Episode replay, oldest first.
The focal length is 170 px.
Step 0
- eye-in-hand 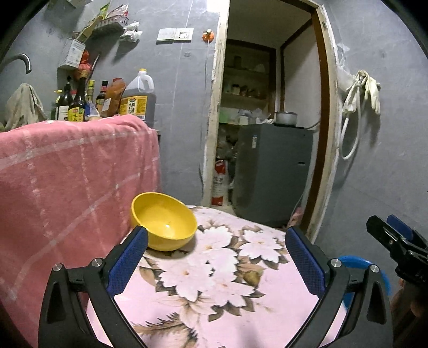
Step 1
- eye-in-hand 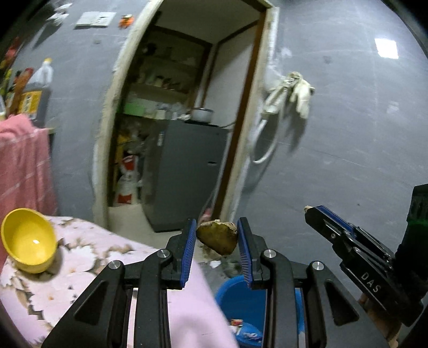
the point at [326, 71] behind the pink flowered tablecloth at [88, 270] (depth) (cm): 33.2
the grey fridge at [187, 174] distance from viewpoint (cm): 116.0
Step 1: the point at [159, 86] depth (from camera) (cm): 160.5
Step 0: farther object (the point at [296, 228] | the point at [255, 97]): point at [255, 97]
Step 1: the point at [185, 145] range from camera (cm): 108.6
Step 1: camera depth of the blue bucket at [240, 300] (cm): 45.8
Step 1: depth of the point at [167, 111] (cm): 178.8
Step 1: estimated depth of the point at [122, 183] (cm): 140.0
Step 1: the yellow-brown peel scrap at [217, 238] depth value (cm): 11.4
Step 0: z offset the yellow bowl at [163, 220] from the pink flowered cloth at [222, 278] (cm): 9.7
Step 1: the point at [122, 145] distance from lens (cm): 133.0
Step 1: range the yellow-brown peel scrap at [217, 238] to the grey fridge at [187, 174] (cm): 106.8
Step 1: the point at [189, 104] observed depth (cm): 182.4
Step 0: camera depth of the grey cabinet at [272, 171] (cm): 115.3
